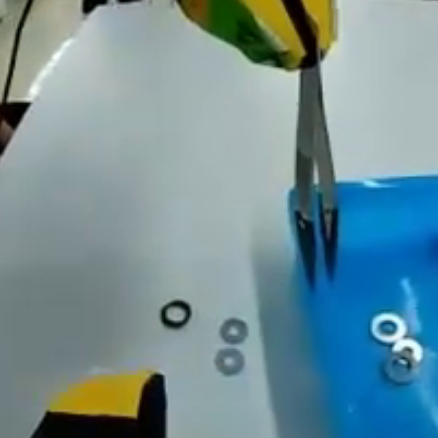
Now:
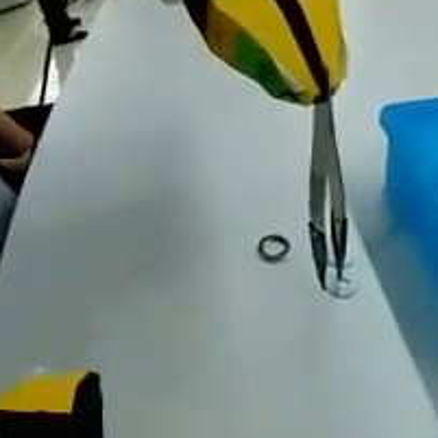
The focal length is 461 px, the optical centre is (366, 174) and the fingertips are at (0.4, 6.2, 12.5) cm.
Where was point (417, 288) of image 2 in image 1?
[300, 376]
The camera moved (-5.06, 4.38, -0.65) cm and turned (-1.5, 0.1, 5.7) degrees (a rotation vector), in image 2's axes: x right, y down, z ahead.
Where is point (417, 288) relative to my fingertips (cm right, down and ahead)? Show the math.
Same point in image 1: (300, 376)
Lens distortion: significant, but it mostly cancels in the depth
Corrected for the turn = (300, 376) rotated by (1.5, -0.1, -5.7) degrees = (319, 367)
Shift in x = 319 - 417 = -98 px
Pixels from centre = 319 - 366 = -47 px
Depth = (focal length * move right - pixels from centre * move ahead) / shift = (461 * (-5.06) - (-47) * (-0.65)) / (-98) = (-2332.66 - 30.55) / (-98) = -2363.21 / (-98) = 24.1 cm
Right of the camera = (x - centre x) * depth / focal length = (417 - 366) * 24.1 / 461 = 2.7 cm
Down from the camera = (y - centre y) * depth / focal length = (288 - 174) * 24.1 / 461 = 6.0 cm
From the fingertips = (right, down, depth) - fingertips = (2.7, 6.0, 24.1) - (0.4, 6.2, 12.5) = (2.3, -0.2, 11.6) cm
Would the fingertips close on that exact spot? no
